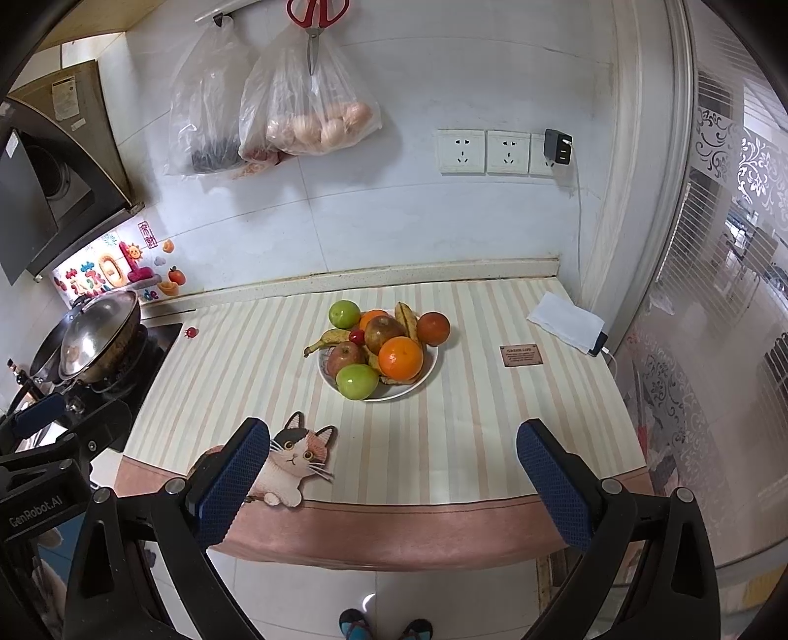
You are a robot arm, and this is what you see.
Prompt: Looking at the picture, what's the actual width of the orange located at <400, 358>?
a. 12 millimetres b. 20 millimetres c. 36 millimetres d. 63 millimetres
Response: d

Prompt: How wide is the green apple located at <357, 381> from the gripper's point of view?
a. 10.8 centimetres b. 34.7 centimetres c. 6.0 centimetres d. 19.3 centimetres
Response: c

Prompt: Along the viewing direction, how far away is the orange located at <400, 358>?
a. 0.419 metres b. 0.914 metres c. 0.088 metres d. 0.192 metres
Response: a

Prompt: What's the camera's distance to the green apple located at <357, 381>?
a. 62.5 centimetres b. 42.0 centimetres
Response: b

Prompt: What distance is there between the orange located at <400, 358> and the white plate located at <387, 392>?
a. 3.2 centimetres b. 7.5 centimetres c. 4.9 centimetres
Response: b

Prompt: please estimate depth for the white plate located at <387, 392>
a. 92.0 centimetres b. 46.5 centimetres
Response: b

